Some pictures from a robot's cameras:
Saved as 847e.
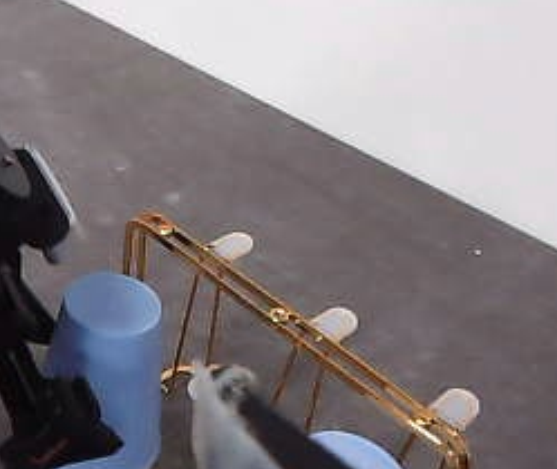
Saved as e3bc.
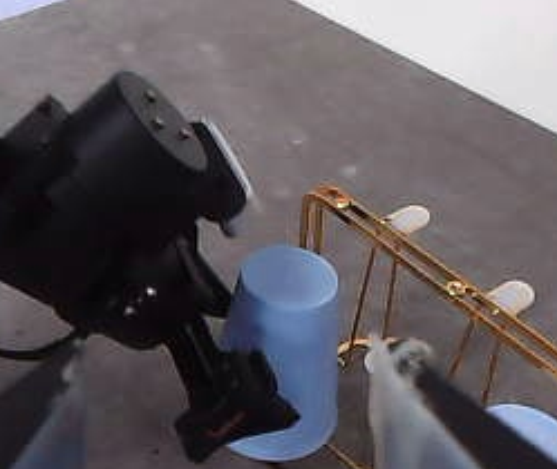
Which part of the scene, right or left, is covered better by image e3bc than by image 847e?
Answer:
left
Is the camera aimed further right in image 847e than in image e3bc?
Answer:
yes
